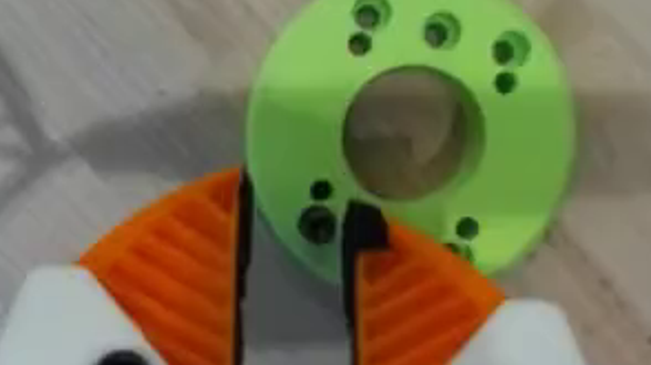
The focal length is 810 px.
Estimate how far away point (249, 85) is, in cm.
22.9
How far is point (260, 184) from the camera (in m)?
0.21
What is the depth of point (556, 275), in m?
0.23
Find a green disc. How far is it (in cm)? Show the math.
Position in the image: (399, 18)
Opposite edges: (245, 127), (573, 117)
Size in the image = sqrt((573 - 245)^2 + (127 - 117)^2) = 328 px
Actual size ≈ 8.6 cm
Depth = focal length * actual size / size in the image = 810 * 8.6 / 328 = 21.2 cm
